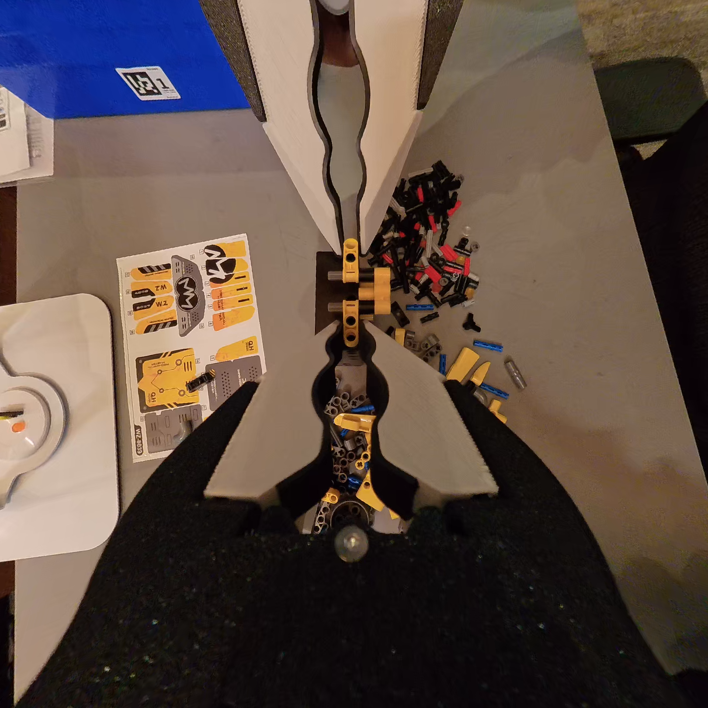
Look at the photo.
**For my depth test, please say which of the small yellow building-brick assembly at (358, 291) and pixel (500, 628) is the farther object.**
the small yellow building-brick assembly at (358, 291)

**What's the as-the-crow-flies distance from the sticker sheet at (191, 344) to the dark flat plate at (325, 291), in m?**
around 0.176 m

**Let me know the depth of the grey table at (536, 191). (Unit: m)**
around 0.273 m

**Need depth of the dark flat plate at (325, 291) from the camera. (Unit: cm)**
around 16.2 cm

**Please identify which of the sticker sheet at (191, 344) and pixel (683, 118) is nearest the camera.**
the sticker sheet at (191, 344)

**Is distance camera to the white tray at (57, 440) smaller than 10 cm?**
nope

